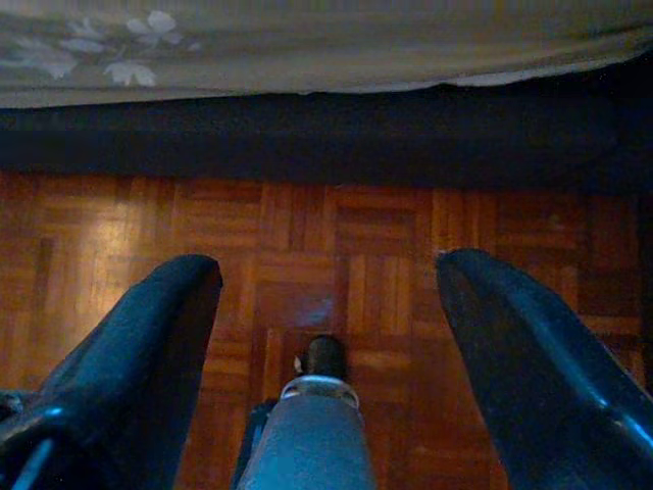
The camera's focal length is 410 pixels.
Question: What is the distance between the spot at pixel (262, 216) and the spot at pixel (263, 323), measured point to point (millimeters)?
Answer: 180 mm

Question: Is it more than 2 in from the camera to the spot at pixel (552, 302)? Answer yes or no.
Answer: yes

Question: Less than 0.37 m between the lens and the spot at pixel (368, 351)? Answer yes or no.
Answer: no

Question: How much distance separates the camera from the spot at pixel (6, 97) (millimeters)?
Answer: 464 mm

